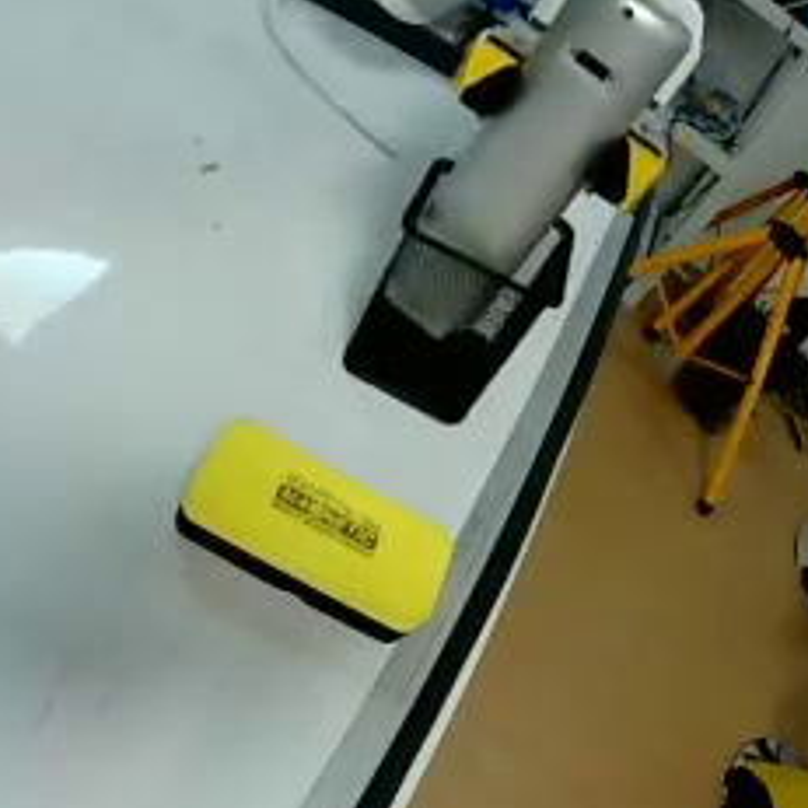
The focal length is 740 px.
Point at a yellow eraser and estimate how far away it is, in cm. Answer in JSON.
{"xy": [271, 508], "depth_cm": 29.1}
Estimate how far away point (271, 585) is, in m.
0.301
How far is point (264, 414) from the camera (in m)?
0.348
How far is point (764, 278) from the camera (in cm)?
155.1
